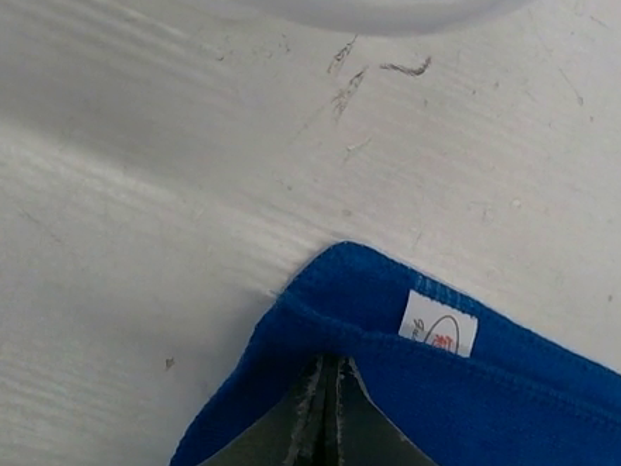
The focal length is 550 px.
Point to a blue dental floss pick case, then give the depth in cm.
Not in the image.
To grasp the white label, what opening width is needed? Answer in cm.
1.3 cm.
